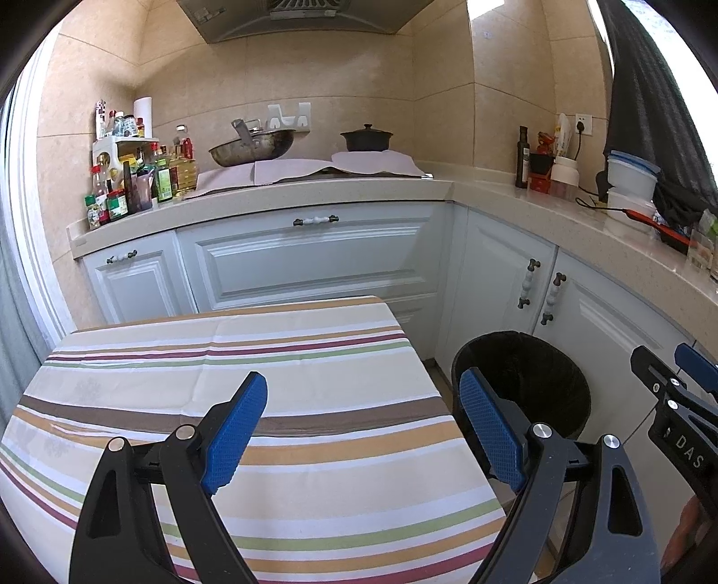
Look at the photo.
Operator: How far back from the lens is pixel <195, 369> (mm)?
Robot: 324 mm
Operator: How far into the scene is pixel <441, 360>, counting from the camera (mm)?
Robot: 1026 mm
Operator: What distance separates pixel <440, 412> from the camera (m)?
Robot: 0.272 m
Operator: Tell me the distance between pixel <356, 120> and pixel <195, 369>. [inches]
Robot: 46.2 in
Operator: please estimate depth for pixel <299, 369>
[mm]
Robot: 334 mm
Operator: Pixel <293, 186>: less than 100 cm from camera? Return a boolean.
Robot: true
